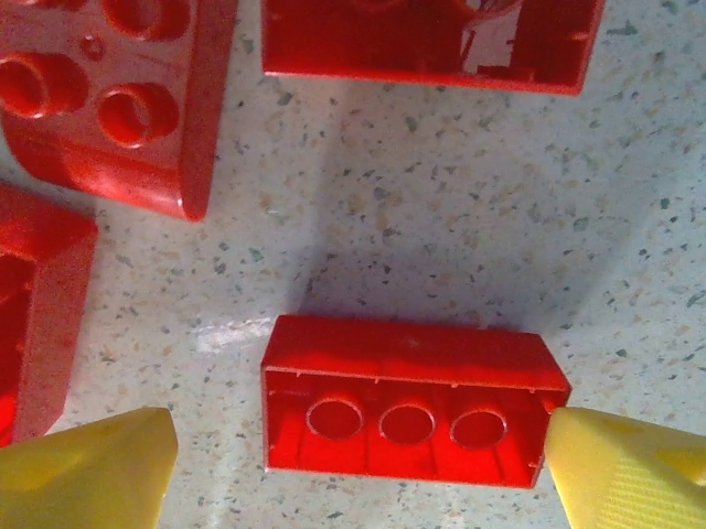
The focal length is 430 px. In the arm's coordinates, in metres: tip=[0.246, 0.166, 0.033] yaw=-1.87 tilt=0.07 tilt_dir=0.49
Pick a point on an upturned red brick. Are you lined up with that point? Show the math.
Upturned red brick: at (408, 410)
Going straight down, the gripper lands at: (361, 415)
Gap right in the picture ≈ 0.011 m
Gap up in the picture ≈ -0.002 m
Picture right, in the arm's axes = (cos(yaw), sin(yaw)) = (cos(-1.87), sin(-1.87)) = (-0.295, -0.956)
Picture up, in the arm's axes = (-sin(yaw), cos(yaw)) = (0.956, -0.295)
Move = gap right × picture right + gap up × picture up = 0.011 × (-0.295, -0.956) + (-0.002) × (0.956, -0.295) = (-0.005, -0.010) m
New position = tip + move = (0.246, 0.166) + (-0.005, -0.010) = (0.241, 0.156) m
Distance to move = √((-0.005)² + (-0.010)²) = 0.011 m
Lined up (within 0.02 m)? 0.011 < 0.02, so yes
